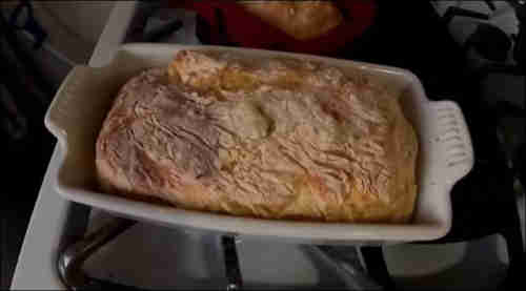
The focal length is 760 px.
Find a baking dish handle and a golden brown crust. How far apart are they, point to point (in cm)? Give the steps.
Baking dish handle: at (80, 103), depth: about 59.9 cm
Golden brown crust: at (261, 142), depth: about 57.5 cm
Offset across the image: about 14.6 cm
Depth offset = 59.9 - 57.5 = 2.4 cm
Straight-line distance = sqrt(offset across the image^2 + depth offset^2) = sqrt(14.6^2 + 2.4^2) = 14.8 cm
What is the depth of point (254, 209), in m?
0.56
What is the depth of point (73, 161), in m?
0.58
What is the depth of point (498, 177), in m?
0.71
